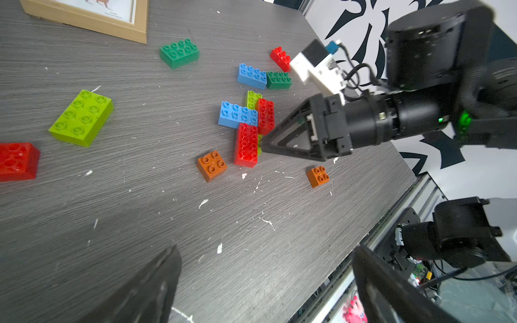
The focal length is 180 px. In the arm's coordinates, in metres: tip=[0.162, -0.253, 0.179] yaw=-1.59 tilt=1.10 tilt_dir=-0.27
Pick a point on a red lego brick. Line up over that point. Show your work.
Red lego brick: pixel (246, 146)
Going straight down, the gripper lands at: (204, 269)
Gap right in the image ~ 0.031 m
Gap up in the image ~ 0.156 m
Image right, in the arm's axes = (cos(yaw), sin(yaw)) = (cos(-1.59), sin(-1.59)) = (-0.019, -1.000)
Image up, in the arm's axes = (-sin(yaw), cos(yaw)) = (1.000, -0.019)
Move = gap right * image right + gap up * image up = 0.031 * (-0.019, -1.000) + 0.156 * (1.000, -0.019) = (0.155, -0.034) m
Target = tip + move = (0.162, -0.253) + (0.155, -0.034) = (0.317, -0.287) m
Length of the move = sqrt(0.155**2 + (-0.034)**2) = 0.159 m
Lined up already (within 0.02 m)? 0.159 >= 0.02, so no
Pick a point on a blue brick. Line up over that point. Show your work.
Blue brick: pixel (250, 76)
Going straight down, the gripper lands at: (204, 269)
Gap right in the image ~ 0.033 m
Gap up in the image ~ 0.331 m
Image right, in the arm's axes = (cos(yaw), sin(yaw)) = (cos(-1.59), sin(-1.59)) = (-0.019, -1.000)
Image up, in the arm's axes = (-sin(yaw), cos(yaw)) = (1.000, -0.019)
Move = gap right * image right + gap up * image up = 0.033 * (-0.019, -1.000) + 0.331 * (1.000, -0.019) = (0.330, -0.039) m
Target = tip + move = (0.162, -0.253) + (0.330, -0.039) = (0.492, -0.292) m
Length of the move = sqrt(0.330**2 + (-0.039)**2) = 0.332 m
Lined up already (within 0.02 m)? 0.332 >= 0.02, so no
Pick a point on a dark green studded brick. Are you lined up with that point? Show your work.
Dark green studded brick: pixel (279, 80)
Going straight down, the gripper lands at: (204, 269)
Gap right in the image ~ 0.101 m
Gap up in the image ~ 0.356 m
Image right, in the arm's axes = (cos(yaw), sin(yaw)) = (cos(-1.59), sin(-1.59)) = (-0.019, -1.000)
Image up, in the arm's axes = (-sin(yaw), cos(yaw)) = (1.000, -0.019)
Move = gap right * image right + gap up * image up = 0.101 * (-0.019, -1.000) + 0.356 * (1.000, -0.019) = (0.354, -0.108) m
Target = tip + move = (0.162, -0.253) + (0.354, -0.108) = (0.516, -0.361) m
Length of the move = sqrt(0.354**2 + (-0.108)**2) = 0.370 m
Lined up (within 0.02 m)? 0.370 >= 0.02, so no
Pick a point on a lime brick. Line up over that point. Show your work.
Lime brick: pixel (76, 128)
Going straight down, the gripper lands at: (204, 269)
Gap right in the image ~ -0.173 m
Gap up in the image ~ 0.129 m
Image right, in the arm's axes = (cos(yaw), sin(yaw)) = (cos(-1.59), sin(-1.59)) = (-0.019, -1.000)
Image up, in the arm's axes = (-sin(yaw), cos(yaw)) = (1.000, -0.019)
Move = gap right * image right + gap up * image up = -0.173 * (-0.019, -1.000) + 0.129 * (1.000, -0.019) = (0.132, 0.171) m
Target = tip + move = (0.162, -0.253) + (0.132, 0.171) = (0.294, -0.082) m
Length of the move = sqrt(0.132**2 + 0.171**2) = 0.216 m
Lined up already (within 0.02 m)? 0.216 >= 0.02, so no
